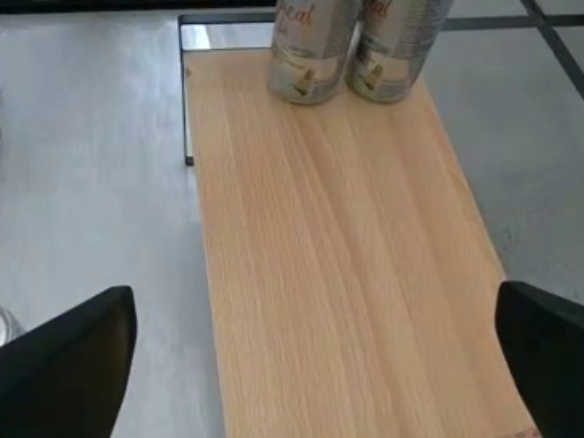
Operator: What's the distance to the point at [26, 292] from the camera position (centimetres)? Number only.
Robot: 45.3
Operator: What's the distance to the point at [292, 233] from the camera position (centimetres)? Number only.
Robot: 35.4
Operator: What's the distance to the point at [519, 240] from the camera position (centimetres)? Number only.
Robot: 152.4
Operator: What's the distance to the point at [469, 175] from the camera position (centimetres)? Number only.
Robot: 162.1
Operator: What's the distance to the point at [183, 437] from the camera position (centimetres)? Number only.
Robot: 41.3
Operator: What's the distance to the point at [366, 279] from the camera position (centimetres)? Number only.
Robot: 34.4
